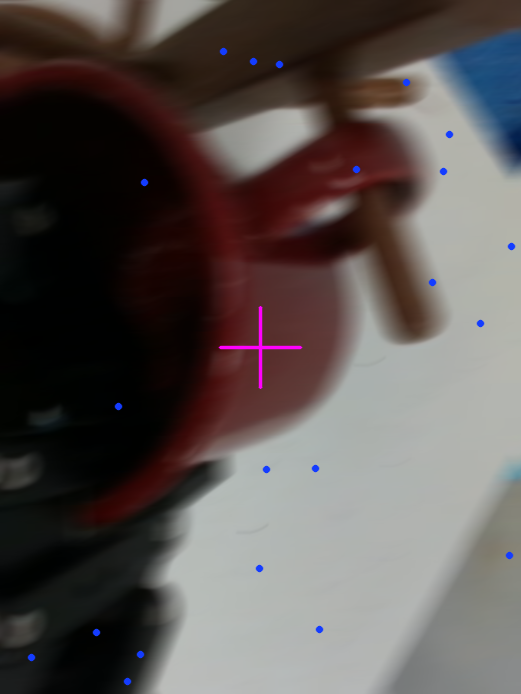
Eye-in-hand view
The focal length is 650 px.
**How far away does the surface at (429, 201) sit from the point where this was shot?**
Estimated at 507 millimeters.

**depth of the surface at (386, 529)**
It's about 528 millimeters away.

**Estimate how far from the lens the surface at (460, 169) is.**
Somewhere near 519 millimeters.

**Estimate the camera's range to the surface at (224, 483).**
The camera is 447 millimeters from the surface at (224, 483).

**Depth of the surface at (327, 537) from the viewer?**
About 499 millimeters from the camera.

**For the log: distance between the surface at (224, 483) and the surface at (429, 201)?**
The distance is about 264 millimeters.

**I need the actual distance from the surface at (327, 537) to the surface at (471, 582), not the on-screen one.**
Straight line: 489 millimeters.

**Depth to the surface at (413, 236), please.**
Somewhere near 503 millimeters.

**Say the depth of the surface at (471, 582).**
The depth is 892 millimeters.

